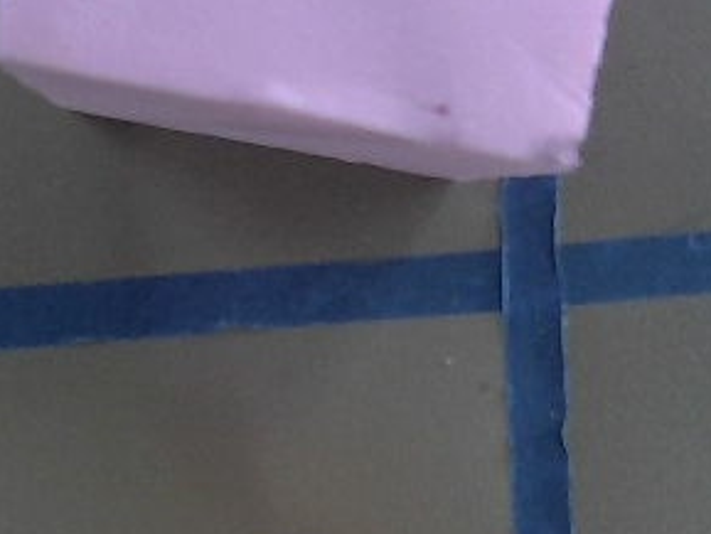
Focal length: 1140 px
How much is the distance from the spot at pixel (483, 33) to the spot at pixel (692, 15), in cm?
7.7 cm.
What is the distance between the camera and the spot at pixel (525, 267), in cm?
18.4 cm.
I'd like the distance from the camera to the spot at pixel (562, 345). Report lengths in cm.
18.6 cm.
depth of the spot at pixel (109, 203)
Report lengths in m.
0.175 m.
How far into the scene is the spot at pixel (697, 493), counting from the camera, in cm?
19.0 cm.
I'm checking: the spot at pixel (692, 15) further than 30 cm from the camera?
No.
